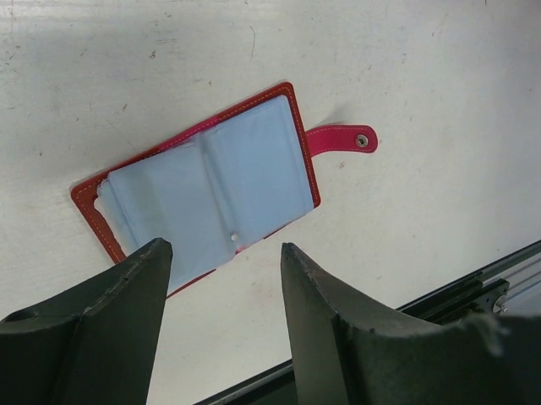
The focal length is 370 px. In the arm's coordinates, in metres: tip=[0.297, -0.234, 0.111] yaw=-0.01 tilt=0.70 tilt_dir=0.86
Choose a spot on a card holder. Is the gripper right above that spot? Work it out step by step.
Card holder: at (215, 189)
Where the gripper would land: (157, 184)
Error right in the picture ~ 0.039 m
Error up in the picture ~ -0.009 m
Picture right, in the arm's axes = (cos(yaw), sin(yaw)) = (cos(-0.01), sin(-0.01)) = (1.000, -0.010)
Picture up, in the arm's axes = (-sin(yaw), cos(yaw)) = (0.010, 1.000)
Move = error right * picture right + error up * picture up = 0.039 * (1.000, -0.010) + (-0.009) * (0.010, 1.000) = (0.039, -0.009) m
Target = tip + move = (0.297, -0.234) + (0.039, -0.009) = (0.336, -0.243) m
Distance to move = sqrt(0.039**2 + (-0.009)**2) = 0.040 m
Lined up (within 0.02 m)? 0.040 >= 0.02, so no
